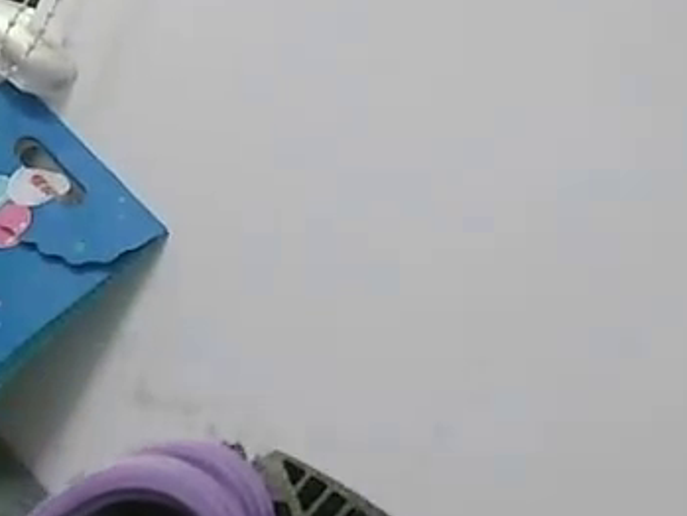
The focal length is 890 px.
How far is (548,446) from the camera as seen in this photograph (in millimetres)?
485

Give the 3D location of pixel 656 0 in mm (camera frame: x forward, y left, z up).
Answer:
(467, -160, 131)

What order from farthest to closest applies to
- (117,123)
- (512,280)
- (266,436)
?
1. (117,123)
2. (266,436)
3. (512,280)

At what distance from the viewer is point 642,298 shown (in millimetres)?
464

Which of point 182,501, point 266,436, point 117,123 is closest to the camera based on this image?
point 182,501

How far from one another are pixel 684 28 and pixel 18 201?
0.451 meters

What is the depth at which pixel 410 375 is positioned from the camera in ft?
1.724

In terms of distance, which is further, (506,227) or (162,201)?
(162,201)

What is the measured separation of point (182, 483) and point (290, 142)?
0.475 metres

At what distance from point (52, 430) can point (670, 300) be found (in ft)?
1.484

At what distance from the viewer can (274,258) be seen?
1.888 feet

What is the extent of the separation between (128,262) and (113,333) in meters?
0.058

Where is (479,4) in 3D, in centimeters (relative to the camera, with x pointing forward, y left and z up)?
(51.4, -7.7, 14.3)

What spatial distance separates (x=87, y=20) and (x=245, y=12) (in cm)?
14.4

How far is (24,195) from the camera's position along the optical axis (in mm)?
642

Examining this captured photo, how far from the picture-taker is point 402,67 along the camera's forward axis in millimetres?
536

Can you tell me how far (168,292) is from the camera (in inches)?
24.30

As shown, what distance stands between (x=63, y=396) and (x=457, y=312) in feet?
1.051

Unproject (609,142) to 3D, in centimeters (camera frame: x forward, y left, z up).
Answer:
(47.6, -14.0, 6.1)

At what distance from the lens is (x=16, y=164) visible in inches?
25.85

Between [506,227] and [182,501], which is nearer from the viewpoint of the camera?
[182,501]

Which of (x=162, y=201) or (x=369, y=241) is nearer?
(x=369, y=241)

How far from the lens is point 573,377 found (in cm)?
48.0
